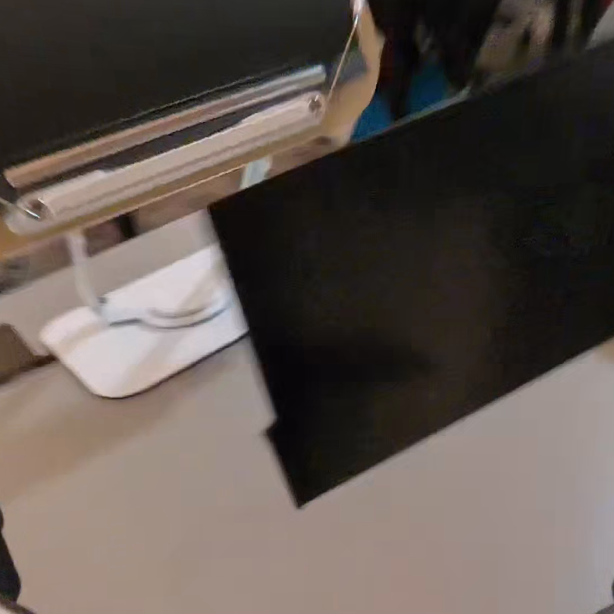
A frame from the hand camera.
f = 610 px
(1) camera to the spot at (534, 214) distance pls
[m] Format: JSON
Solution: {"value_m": 0.161}
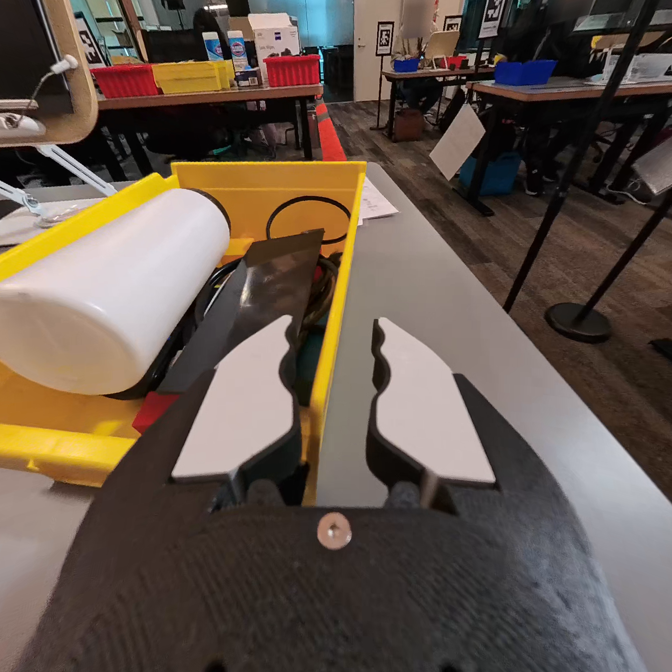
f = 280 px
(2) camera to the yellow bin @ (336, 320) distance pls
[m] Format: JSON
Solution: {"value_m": 0.132}
